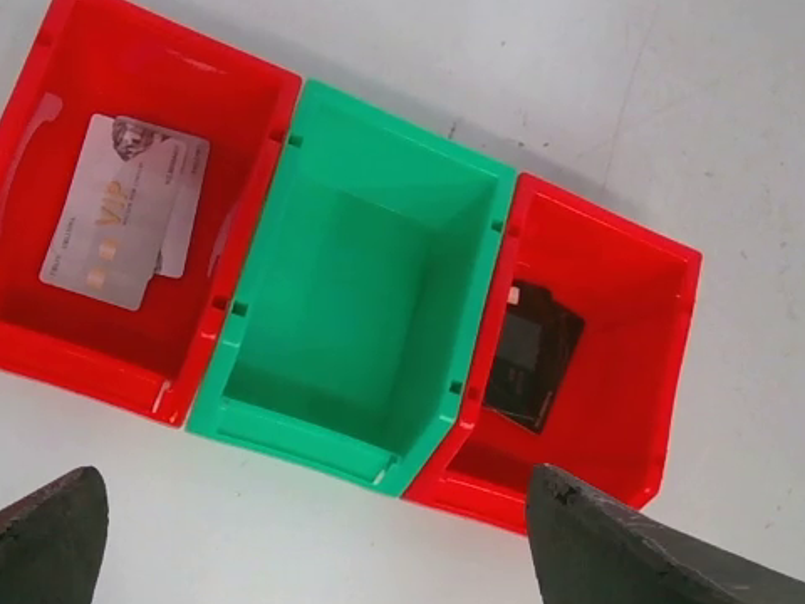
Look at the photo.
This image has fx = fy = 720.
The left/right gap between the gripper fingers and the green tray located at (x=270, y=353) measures 2.7 cm to the left.
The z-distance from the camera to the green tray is 41.4 cm.
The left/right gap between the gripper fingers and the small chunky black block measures 13.5 cm to the right.
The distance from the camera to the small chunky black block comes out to 45.1 cm.
